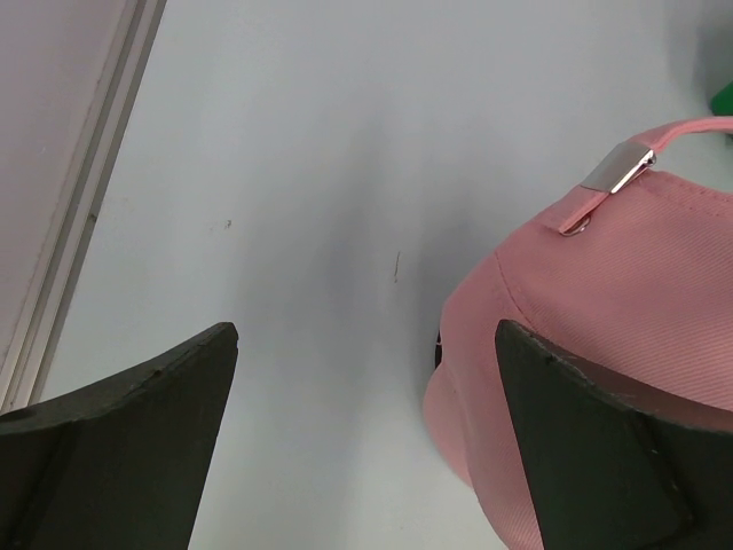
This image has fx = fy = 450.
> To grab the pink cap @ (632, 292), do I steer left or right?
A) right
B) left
A) right
